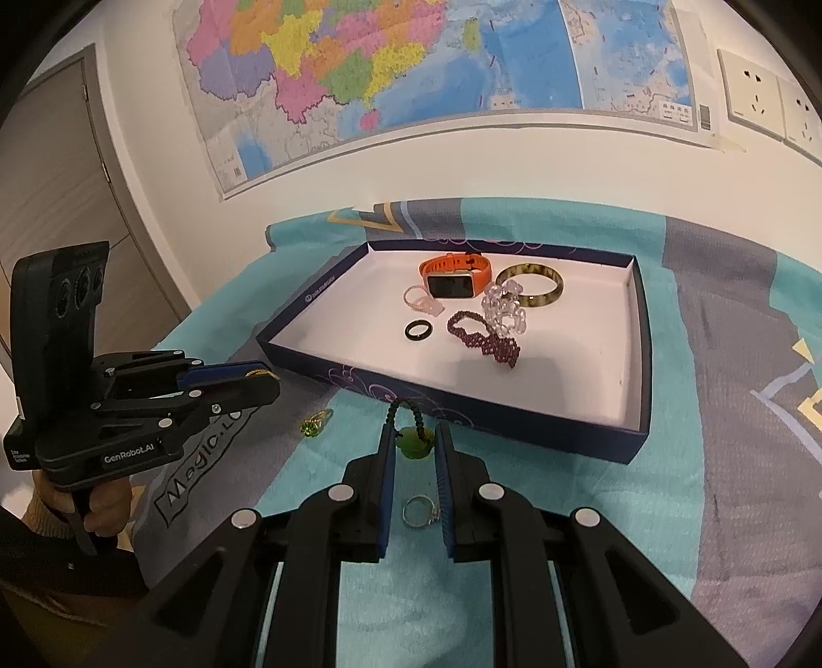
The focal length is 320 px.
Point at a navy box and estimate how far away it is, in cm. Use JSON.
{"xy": [566, 381], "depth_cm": 18.6}
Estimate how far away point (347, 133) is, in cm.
37.6
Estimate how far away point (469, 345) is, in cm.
23.0
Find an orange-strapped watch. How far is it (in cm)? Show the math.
Position in the image: (452, 274)
Edges: (421, 276), (491, 274)
Span in pixels = sqrt((491 - 421)^2 + (276 - 274)^2) = 70 px
Actual span ≈ 6.3 cm
Distance = focal length * actual span / span in pixels = 320 * 6.3 / 70 = 28.8 cm
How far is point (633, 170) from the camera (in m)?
0.235
